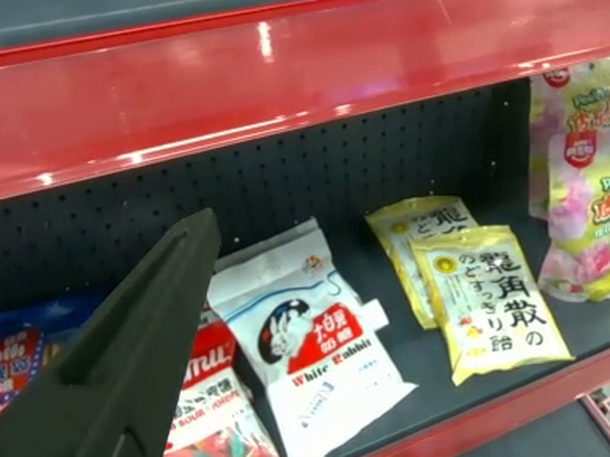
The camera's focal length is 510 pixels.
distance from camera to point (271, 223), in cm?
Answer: 62.9 cm.
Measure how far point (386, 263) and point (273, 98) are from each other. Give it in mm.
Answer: About 455 mm apart.
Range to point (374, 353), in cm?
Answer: The depth is 50.0 cm.
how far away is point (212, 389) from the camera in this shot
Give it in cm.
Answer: Point (212, 389) sits about 47.8 cm away.
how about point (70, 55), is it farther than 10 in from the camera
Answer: no
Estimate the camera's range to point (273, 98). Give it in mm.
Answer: About 183 mm.
